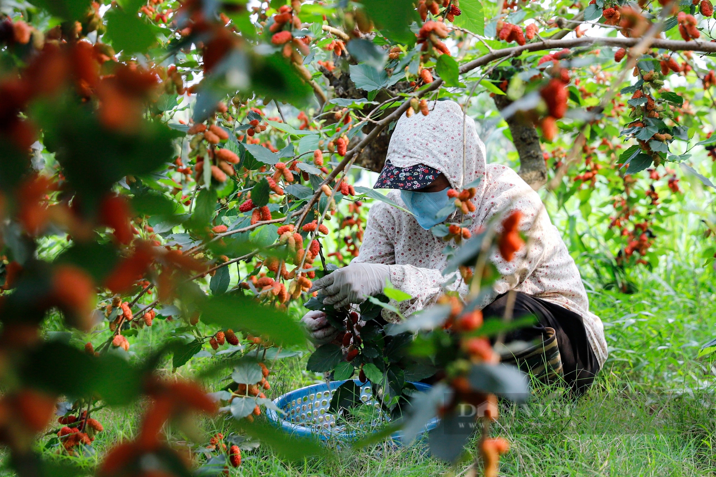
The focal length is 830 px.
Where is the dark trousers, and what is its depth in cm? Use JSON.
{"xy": [564, 330], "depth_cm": 201.0}
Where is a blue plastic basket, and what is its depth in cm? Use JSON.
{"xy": [318, 415], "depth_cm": 194.9}
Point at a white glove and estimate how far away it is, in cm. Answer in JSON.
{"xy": [352, 283], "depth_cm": 171.5}
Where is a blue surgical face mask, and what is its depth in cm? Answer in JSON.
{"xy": [427, 206], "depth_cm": 193.3}
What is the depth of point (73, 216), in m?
0.883
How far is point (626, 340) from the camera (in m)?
2.284
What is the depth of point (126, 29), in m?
0.948
